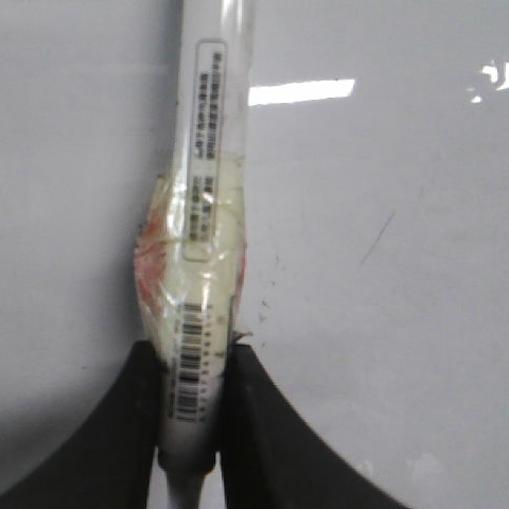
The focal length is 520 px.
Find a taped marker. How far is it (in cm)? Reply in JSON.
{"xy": [196, 286], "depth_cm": 9.8}
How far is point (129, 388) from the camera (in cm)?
9.1
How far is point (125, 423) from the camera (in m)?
0.081
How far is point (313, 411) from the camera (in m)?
0.158
